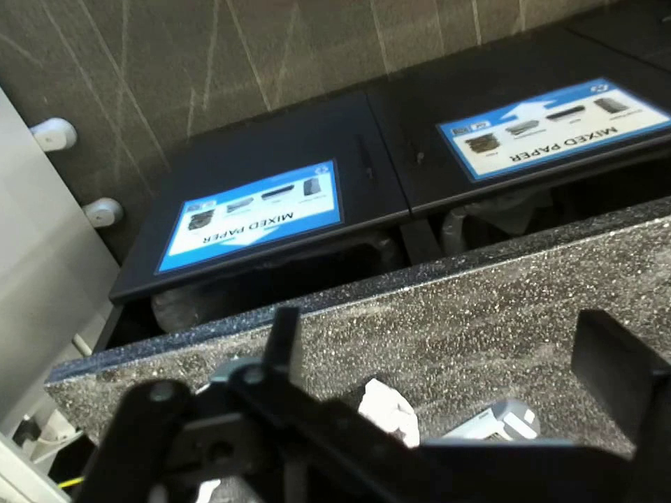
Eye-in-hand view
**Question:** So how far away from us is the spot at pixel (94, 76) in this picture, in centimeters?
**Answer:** 118.7 centimeters

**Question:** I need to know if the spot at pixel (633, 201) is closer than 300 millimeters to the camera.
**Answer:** no

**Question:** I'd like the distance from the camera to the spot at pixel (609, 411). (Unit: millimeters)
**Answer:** 138 millimeters

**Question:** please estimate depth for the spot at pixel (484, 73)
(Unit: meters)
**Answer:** 1.010 meters

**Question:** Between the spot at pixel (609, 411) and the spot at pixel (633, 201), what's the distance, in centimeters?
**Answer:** 64.4 centimeters

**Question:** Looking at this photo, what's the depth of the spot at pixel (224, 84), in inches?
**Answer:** 47.8 inches

